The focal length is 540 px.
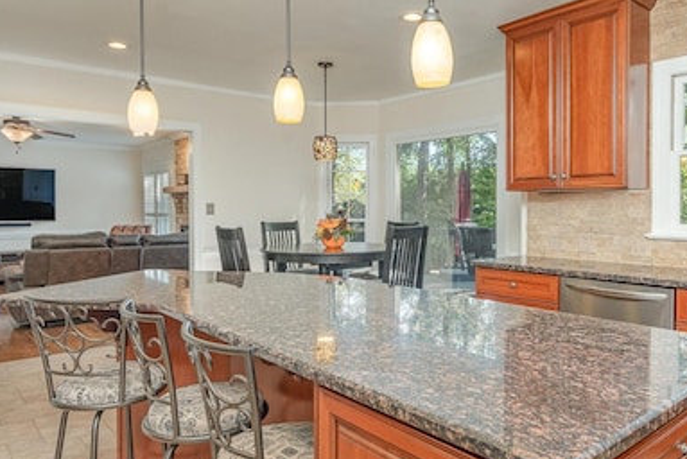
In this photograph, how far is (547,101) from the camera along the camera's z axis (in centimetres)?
312

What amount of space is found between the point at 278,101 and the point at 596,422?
2.03 meters

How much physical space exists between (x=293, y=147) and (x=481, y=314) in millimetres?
4481

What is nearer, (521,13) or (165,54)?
(521,13)

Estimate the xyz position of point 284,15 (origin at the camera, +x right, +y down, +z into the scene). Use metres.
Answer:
(-0.35, -1.35, 3.48)

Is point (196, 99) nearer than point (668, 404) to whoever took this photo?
No

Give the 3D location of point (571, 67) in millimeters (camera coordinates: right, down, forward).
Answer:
(1335, -948, 3001)

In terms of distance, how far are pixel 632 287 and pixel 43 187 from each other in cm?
1042

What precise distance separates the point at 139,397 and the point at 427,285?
3558 millimetres

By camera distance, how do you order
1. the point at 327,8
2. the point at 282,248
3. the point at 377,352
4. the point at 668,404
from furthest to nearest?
1. the point at 282,248
2. the point at 327,8
3. the point at 377,352
4. the point at 668,404

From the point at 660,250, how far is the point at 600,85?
3.35ft

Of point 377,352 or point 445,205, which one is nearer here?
point 377,352

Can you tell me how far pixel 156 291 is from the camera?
2335mm

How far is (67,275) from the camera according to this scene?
6224mm

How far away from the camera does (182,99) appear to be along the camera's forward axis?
5308 millimetres

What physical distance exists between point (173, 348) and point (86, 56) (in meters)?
3.19

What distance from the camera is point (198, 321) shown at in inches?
65.7

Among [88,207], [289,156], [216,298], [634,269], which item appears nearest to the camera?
[216,298]

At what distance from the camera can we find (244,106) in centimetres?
564

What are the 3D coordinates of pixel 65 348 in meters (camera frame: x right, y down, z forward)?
(-0.95, 0.41, 2.00)

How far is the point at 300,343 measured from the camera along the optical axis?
136 cm

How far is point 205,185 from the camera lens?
5.42 meters

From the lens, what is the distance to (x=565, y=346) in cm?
127
